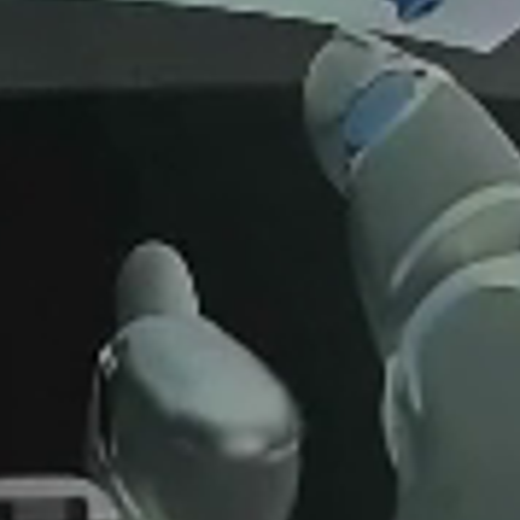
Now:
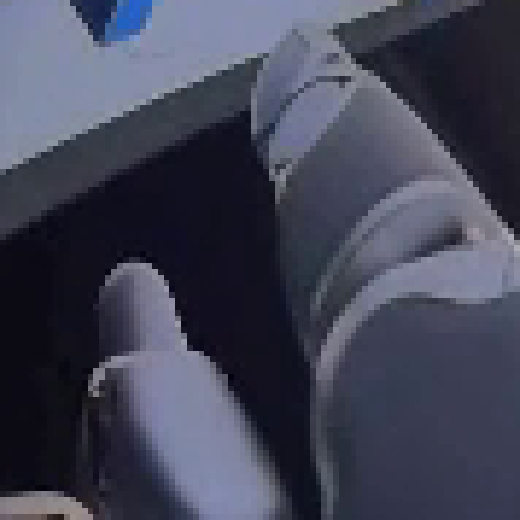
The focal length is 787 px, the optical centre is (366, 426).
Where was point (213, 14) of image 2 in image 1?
out of view
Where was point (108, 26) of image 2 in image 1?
out of view
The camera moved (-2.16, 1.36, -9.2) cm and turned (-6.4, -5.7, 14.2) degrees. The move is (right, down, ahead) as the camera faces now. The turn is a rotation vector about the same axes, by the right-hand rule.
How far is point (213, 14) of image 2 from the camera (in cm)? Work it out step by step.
In image 1: out of view, so can't triangulate
Depth by eye ≈ 23.2 cm
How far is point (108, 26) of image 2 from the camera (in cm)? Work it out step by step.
In image 1: out of view, so can't triangulate
Depth by eye ≈ 13.7 cm
